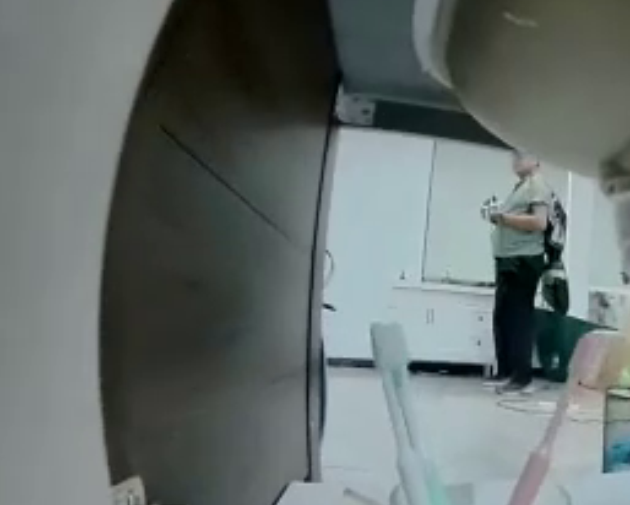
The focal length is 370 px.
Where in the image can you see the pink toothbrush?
[540,454]

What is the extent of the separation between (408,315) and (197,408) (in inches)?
115.34

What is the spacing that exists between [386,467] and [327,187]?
78.0 centimetres

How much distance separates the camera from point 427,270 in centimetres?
363.4

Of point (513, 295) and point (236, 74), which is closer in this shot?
point (236, 74)

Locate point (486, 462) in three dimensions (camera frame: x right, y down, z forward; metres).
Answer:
(0.464, 0.625, 0.911)

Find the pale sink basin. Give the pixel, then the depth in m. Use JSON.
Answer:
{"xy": [611, 40], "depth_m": 0.235}

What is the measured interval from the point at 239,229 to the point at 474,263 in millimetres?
3650

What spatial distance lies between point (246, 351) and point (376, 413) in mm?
1471

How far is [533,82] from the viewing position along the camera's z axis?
1.033 ft

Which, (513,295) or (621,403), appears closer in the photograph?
(621,403)

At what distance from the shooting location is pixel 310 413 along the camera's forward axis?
1.543 feet

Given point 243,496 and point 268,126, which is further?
point 268,126

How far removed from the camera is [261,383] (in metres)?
0.33

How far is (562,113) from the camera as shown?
321mm

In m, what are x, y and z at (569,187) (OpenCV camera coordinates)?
(2.605, -0.855, 3.422)

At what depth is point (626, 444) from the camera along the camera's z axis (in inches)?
22.18

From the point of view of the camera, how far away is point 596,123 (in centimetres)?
30.2

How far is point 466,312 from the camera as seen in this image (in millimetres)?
2891

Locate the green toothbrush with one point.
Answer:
(417, 471)
